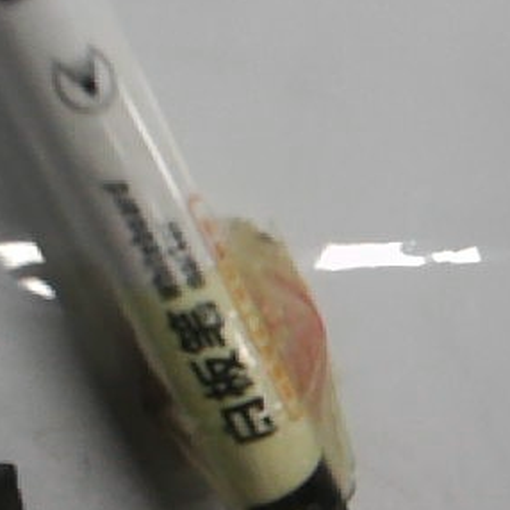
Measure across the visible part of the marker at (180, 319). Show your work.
True span ~ 1.6 cm
Edges: (138, 340), (245, 288)
Span in pixels = sqrt((245 - 138)**2 + (340 - 288)**2) = 119 px
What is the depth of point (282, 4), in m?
0.138
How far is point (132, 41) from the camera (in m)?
0.127
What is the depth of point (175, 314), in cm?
11.1
